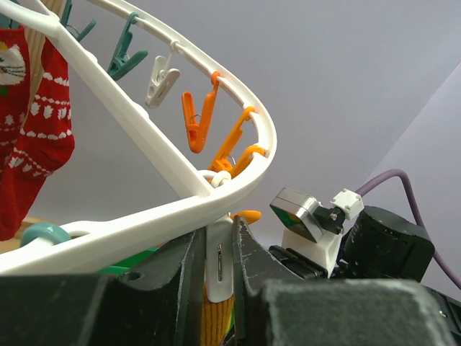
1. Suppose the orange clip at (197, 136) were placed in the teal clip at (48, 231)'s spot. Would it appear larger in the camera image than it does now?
yes
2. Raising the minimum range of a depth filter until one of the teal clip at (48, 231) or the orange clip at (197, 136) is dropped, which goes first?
the teal clip
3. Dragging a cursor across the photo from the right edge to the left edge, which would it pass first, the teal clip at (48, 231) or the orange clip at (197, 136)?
the orange clip
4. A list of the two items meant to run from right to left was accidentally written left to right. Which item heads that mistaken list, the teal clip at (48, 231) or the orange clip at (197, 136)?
the teal clip
